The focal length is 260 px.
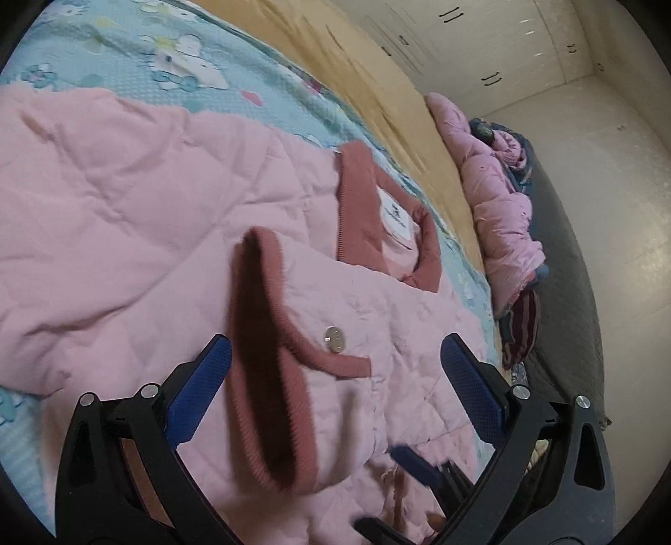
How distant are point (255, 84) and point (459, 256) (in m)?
0.587

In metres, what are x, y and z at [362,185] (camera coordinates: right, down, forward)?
(0.027, -0.083, 0.252)

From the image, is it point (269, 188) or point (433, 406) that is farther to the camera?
point (433, 406)

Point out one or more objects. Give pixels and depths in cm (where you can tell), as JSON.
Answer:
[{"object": "metal snap", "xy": [334, 337], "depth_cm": 14.2}, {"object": "teal cartoon-print sheet", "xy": [139, 63]}, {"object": "pink padded garment", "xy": [495, 201], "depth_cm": 92.7}, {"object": "grey headboard", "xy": [562, 268]}]

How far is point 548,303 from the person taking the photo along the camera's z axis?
3.716 ft

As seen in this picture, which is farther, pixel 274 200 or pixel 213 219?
pixel 274 200

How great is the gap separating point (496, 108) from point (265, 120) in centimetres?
300.8

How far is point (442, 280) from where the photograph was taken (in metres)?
0.407

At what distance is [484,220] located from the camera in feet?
3.110

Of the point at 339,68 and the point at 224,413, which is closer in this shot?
the point at 224,413

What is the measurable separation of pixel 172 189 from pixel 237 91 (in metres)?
0.172

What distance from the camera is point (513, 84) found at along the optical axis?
5.500 feet

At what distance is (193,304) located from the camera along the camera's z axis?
119 millimetres

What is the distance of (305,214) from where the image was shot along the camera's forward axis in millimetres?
204

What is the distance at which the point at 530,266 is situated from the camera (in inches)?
28.90

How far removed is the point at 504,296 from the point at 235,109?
955 mm

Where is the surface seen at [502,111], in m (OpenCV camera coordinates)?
(1.836, -1.705, 2.002)

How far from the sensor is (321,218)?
0.217m
